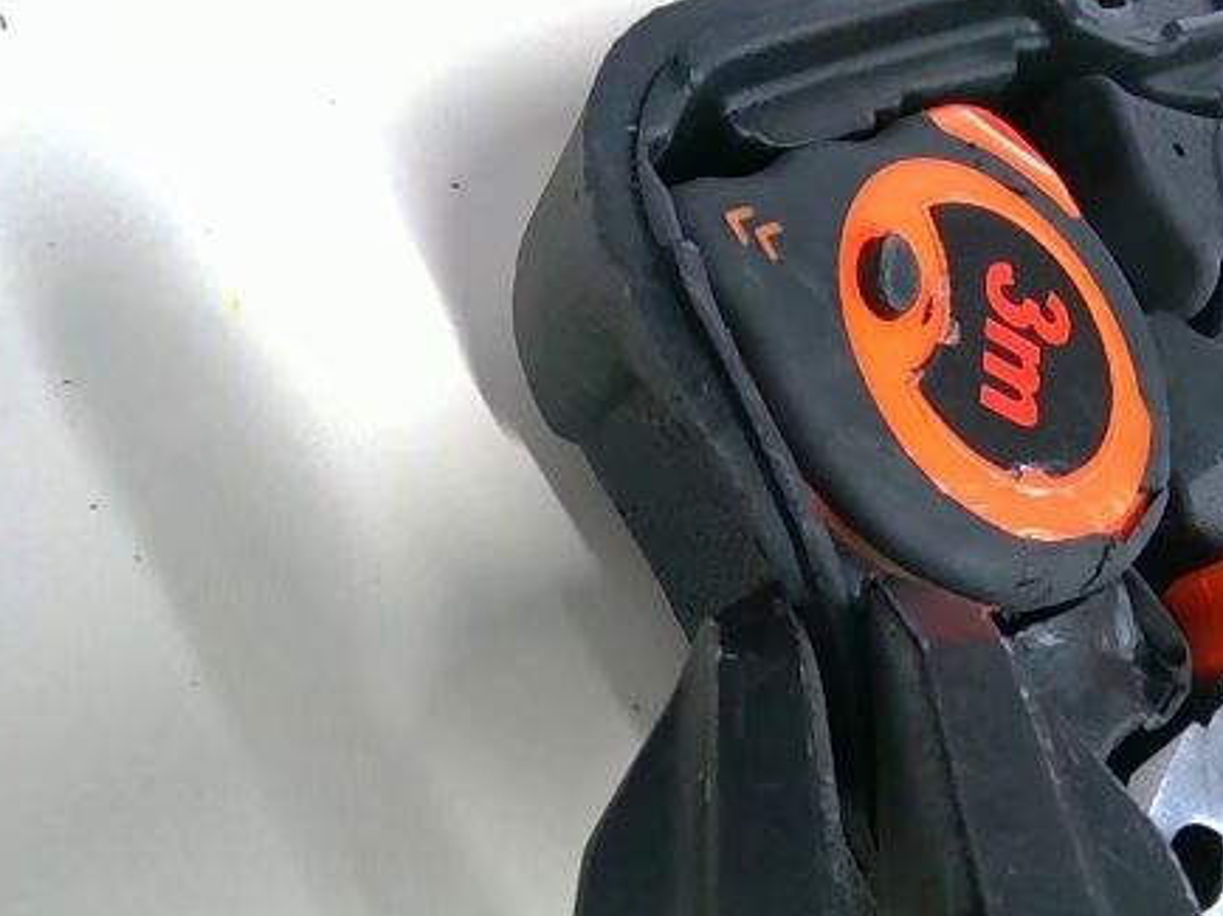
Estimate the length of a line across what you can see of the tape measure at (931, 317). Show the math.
Real size ≈ 5.1 cm
Edges: (840, 146), (1080, 593)
Size in the image = √((1080 − 840)² + (593 − 146)²) = 507 px
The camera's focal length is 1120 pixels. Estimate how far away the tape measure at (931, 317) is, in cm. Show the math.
Depth = focal length × real size ÷ size in the image = 1120 × 5.1 ÷ 507 = 11.3 cm
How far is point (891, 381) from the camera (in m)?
0.104
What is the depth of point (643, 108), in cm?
10.0
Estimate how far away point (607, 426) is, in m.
0.107
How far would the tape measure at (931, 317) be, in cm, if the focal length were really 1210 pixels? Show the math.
Depth = focal length × real size ÷ size in the image = 1210 × 5.1 ÷ 507 = 12.2 cm
